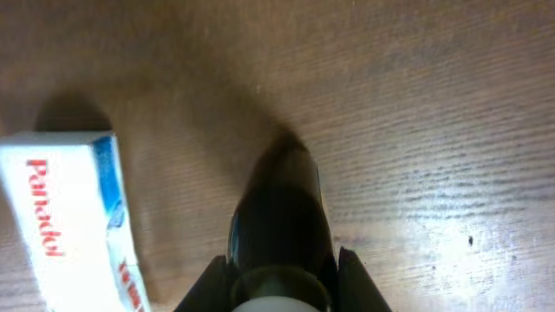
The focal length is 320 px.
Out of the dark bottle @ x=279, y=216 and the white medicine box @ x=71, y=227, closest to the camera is the dark bottle.
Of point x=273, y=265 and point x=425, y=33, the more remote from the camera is point x=425, y=33.
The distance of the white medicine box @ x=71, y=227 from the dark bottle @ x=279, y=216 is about 4 inches.
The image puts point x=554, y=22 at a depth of 5 inches.
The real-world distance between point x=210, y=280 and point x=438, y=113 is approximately 5 inches.
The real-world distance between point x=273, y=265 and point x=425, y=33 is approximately 5 inches.
